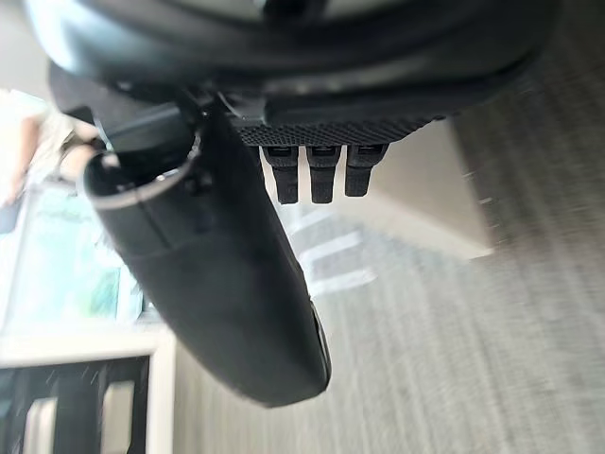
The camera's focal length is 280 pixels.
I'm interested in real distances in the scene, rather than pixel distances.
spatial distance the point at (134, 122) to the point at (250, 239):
2.7 centimeters
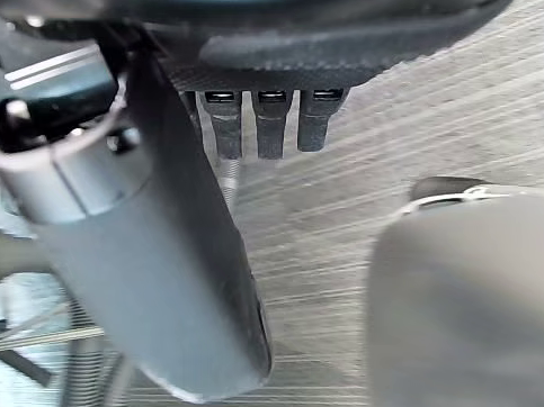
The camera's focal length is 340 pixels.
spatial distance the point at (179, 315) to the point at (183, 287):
0.6 centimeters
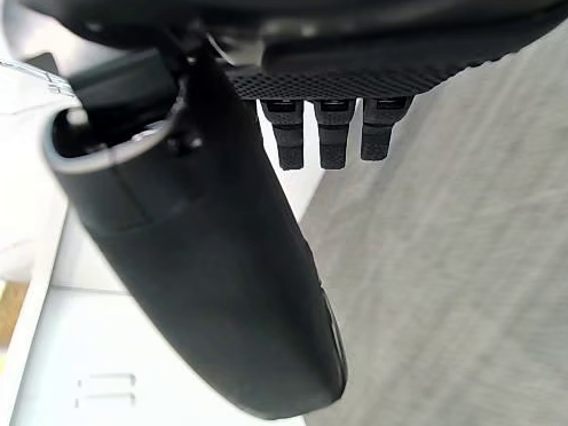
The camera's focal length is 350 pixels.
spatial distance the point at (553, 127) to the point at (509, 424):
56.2 centimeters
